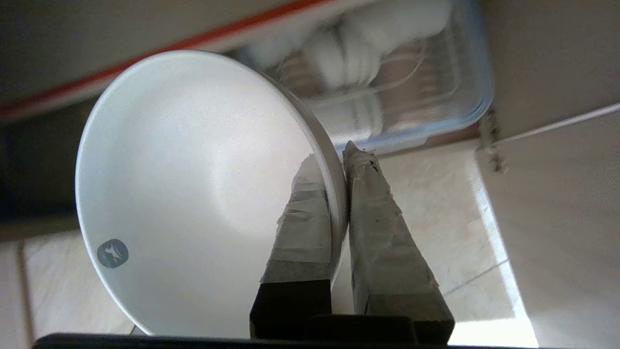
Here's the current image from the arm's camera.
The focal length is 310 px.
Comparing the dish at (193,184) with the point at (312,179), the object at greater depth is the dish at (193,184).
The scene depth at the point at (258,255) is 15.8 cm.
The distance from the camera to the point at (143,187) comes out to 15.2 cm.
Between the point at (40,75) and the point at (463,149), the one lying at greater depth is the point at (463,149).
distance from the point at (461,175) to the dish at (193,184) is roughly 60.9 cm
